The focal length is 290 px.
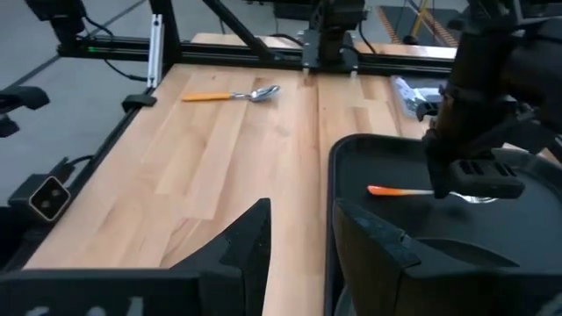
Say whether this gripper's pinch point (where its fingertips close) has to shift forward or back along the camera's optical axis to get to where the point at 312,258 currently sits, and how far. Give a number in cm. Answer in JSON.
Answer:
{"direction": "forward", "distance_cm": 21.7}

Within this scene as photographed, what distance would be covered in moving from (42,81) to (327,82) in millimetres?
2568

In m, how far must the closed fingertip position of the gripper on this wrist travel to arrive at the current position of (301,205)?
0.27

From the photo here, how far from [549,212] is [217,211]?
0.44 metres

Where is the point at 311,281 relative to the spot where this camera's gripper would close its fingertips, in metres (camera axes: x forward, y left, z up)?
(0.198, -0.024, -0.113)

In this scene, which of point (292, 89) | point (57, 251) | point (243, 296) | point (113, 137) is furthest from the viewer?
point (292, 89)

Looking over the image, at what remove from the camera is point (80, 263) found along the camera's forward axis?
31.3 centimetres

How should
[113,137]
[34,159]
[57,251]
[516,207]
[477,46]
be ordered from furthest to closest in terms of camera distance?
[34,159] > [113,137] > [516,207] > [57,251] > [477,46]

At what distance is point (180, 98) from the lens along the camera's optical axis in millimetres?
551

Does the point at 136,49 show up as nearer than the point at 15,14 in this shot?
Yes

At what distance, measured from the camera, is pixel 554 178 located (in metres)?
0.41

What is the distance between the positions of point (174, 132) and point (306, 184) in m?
0.24

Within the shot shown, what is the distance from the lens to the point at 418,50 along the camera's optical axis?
2.403 feet

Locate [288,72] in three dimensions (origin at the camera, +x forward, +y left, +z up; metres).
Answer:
(0.637, -0.020, 0.197)

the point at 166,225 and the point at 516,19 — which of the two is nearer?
the point at 516,19

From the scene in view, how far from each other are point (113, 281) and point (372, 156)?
1.471ft

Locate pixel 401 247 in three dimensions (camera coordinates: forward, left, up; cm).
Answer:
(6.6, -2.8, -2.0)

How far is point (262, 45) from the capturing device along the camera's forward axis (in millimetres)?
629

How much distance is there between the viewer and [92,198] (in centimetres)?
37.6

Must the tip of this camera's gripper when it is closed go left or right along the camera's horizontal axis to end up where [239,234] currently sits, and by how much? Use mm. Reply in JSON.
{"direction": "left", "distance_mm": 21}

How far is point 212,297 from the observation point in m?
0.04

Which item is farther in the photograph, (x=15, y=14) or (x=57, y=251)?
(x=15, y=14)

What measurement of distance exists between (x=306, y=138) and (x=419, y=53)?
0.45 metres

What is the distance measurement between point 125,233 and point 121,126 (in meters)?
0.22

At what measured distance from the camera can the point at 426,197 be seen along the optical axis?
0.39 m

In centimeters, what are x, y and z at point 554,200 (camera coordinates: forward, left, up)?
(39.5, -38.6, -5.7)

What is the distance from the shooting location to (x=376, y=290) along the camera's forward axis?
0.07m
